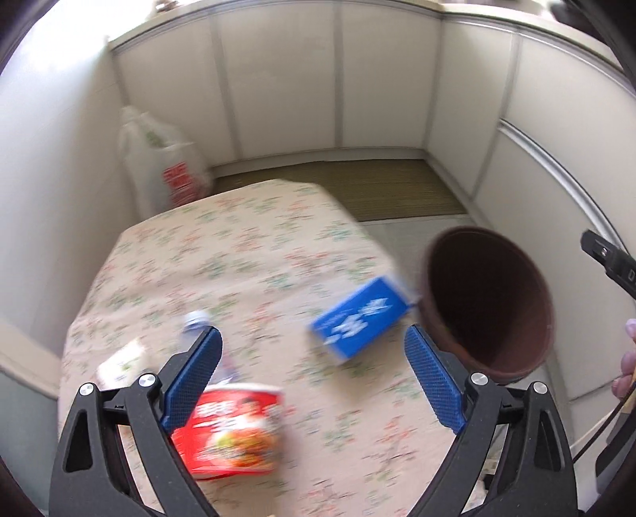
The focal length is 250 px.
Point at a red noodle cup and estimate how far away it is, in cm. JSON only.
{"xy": [235, 428], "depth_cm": 16.1}
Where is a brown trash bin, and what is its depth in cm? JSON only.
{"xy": [487, 302], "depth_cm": 41.7}
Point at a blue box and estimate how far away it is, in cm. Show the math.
Location: (359, 320)
Edge pixels: (346, 297), (376, 337)
Apparent span = √((376 − 346)² + (337 − 297)²) = 50 px
Actual span ≈ 5.6 cm
Depth = focal length × actual span / apparent span = 250 × 5.6 / 50 = 28.0 cm
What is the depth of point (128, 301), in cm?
33.0
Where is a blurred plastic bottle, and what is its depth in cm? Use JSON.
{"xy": [195, 322], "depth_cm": 26.2}
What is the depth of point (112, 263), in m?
0.379
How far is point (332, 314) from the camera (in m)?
0.264
